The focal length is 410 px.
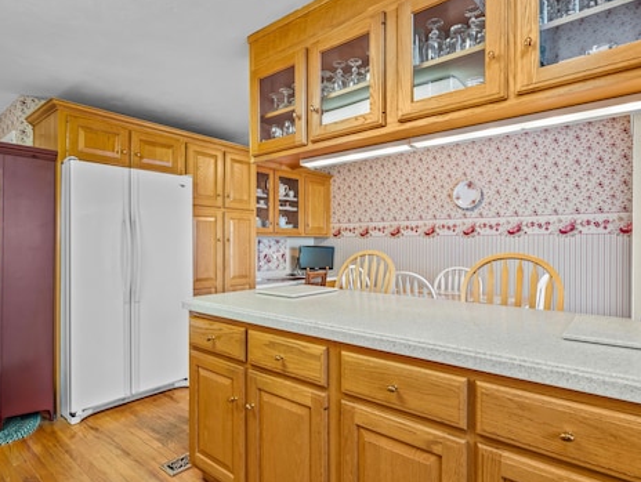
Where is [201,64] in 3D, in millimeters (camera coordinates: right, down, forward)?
(-766, -1132, 2635)

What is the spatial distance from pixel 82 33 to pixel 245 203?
6.59 ft

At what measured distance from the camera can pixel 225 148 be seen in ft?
12.6

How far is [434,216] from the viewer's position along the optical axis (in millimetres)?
4238

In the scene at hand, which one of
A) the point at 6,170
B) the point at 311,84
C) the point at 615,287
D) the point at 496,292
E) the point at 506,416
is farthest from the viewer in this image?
the point at 496,292

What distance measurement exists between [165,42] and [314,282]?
2.91 metres

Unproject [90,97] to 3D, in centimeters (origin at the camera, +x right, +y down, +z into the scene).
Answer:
(-178, -111, 318)

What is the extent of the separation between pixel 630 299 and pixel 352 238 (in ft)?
9.04

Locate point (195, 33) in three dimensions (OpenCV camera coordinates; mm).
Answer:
(-688, -1139, 2264)

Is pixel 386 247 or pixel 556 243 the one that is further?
pixel 386 247

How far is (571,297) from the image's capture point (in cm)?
340

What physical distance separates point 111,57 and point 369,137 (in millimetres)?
1783

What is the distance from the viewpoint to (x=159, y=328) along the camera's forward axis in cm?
317

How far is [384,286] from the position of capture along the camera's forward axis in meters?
2.56

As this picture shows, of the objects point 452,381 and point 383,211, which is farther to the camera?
point 383,211

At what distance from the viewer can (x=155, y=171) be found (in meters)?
3.28

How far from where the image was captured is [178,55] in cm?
252

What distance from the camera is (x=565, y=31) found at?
4.40ft

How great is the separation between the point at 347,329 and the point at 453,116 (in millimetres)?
911

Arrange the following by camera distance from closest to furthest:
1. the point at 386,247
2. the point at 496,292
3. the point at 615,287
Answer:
the point at 615,287 → the point at 496,292 → the point at 386,247

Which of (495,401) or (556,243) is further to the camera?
(556,243)

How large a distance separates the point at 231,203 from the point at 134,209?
104 centimetres

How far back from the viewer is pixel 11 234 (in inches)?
105
